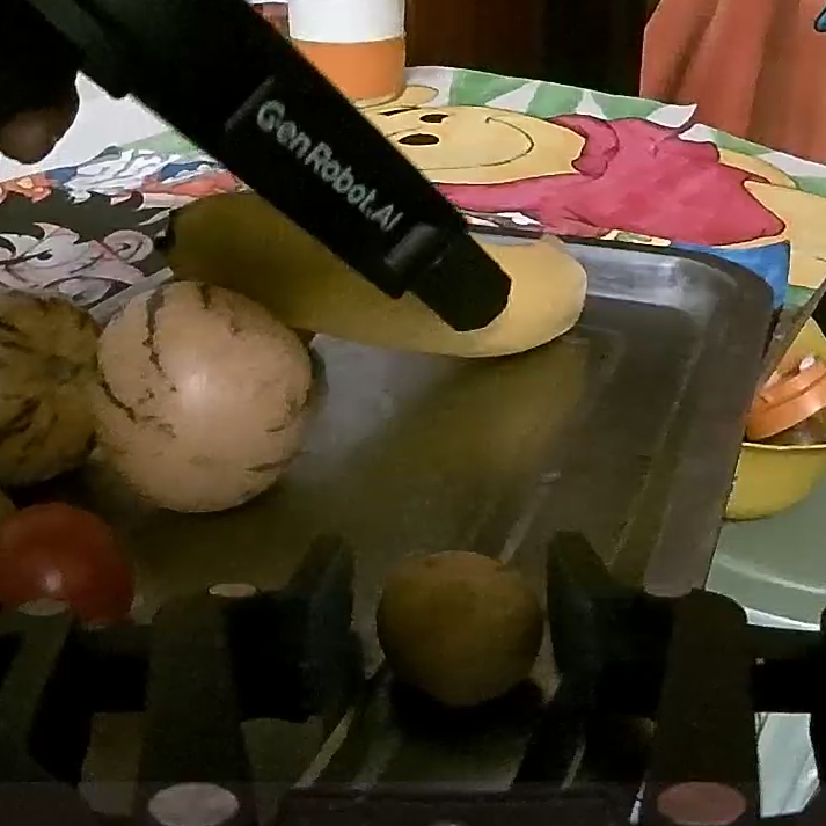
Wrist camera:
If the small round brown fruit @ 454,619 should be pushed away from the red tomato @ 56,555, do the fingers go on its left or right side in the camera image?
left
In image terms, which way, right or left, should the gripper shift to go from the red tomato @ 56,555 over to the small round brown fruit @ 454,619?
right
